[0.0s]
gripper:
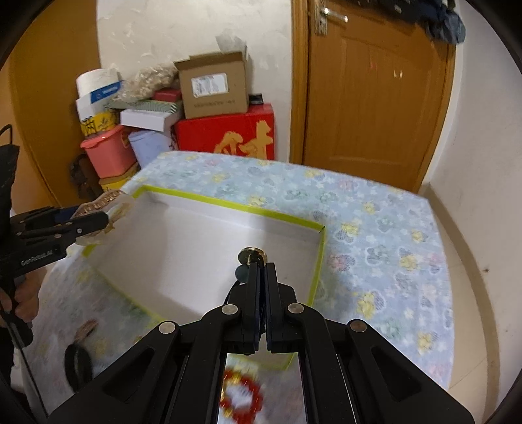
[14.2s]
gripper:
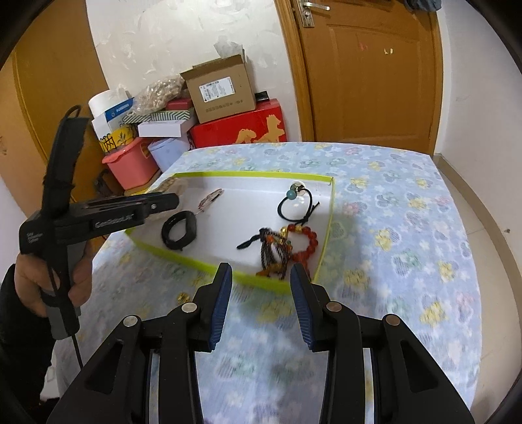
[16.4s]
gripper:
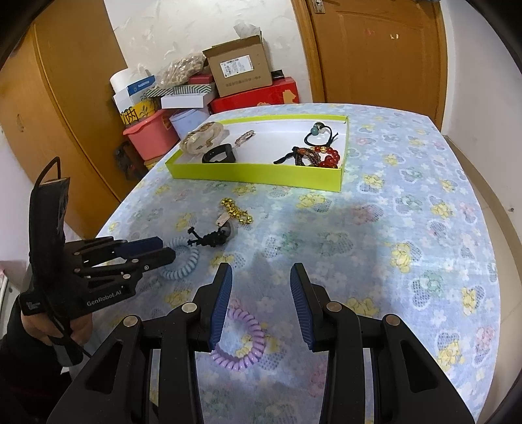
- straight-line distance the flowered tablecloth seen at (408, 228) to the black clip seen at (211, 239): 199 mm.
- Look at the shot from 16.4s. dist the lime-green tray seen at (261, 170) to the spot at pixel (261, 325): 169 mm.
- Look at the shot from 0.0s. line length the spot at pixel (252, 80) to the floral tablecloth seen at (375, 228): 786 mm.
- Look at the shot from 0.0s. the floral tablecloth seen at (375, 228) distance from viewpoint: 245 mm.
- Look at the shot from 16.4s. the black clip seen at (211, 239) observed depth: 197 mm.
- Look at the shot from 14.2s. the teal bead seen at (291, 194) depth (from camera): 265 mm.
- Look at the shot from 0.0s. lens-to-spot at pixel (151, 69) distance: 473 mm.
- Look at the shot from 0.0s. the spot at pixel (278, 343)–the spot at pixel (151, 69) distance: 798 mm.
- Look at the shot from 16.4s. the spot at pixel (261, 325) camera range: 144 mm.
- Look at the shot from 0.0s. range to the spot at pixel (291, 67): 657 mm.
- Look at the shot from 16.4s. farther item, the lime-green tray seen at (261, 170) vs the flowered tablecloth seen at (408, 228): The lime-green tray.
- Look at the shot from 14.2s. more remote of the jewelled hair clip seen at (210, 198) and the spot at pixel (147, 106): The spot at pixel (147, 106).
